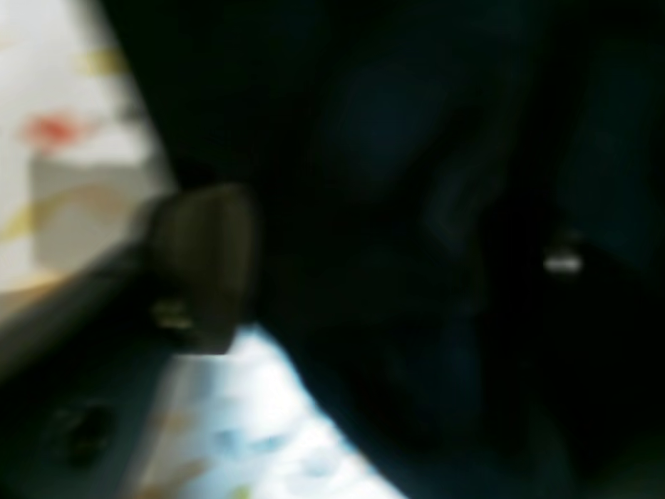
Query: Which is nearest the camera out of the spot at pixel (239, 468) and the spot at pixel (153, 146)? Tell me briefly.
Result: I'd say the spot at pixel (153, 146).
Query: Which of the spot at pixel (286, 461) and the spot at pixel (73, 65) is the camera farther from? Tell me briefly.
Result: The spot at pixel (286, 461) is farther.
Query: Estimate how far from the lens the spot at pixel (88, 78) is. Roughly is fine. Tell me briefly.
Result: 4 in from the camera.
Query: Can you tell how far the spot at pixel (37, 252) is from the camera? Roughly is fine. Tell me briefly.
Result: It's roughly 4 in from the lens.
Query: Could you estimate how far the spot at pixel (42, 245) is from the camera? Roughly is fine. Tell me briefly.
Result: 4 in, roughly.
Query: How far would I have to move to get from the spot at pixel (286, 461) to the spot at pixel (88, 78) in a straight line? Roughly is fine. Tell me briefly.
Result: Around 5 in.
